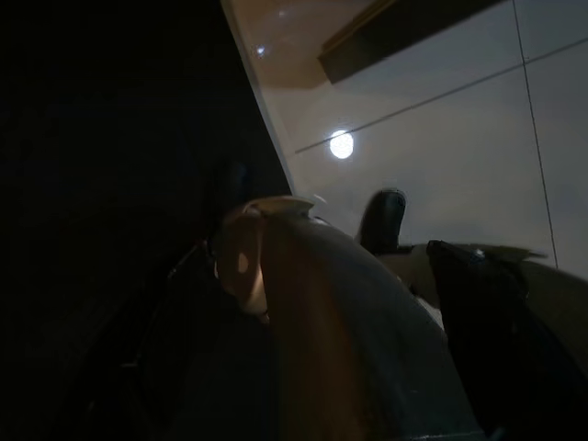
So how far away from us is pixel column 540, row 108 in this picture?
~74.8 cm
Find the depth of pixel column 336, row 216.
~68.0 cm
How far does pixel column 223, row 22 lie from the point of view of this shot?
~60.6 cm
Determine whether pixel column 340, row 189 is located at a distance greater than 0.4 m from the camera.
Yes
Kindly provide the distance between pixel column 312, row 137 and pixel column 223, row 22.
~23.5 cm
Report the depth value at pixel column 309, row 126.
~65.9 cm
